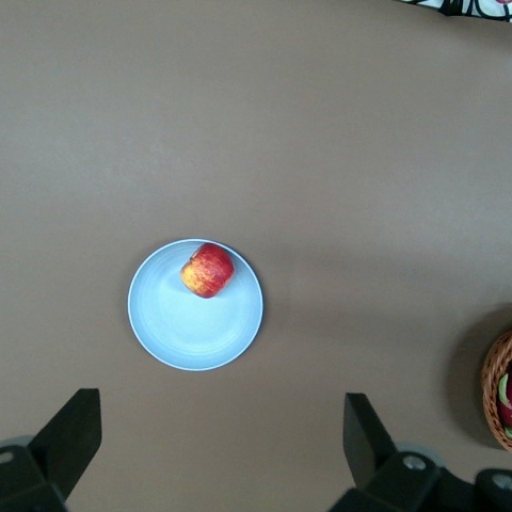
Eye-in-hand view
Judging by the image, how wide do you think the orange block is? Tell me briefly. I don't see any orange block in this image.
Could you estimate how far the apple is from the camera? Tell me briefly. The depth is 21.8 inches.
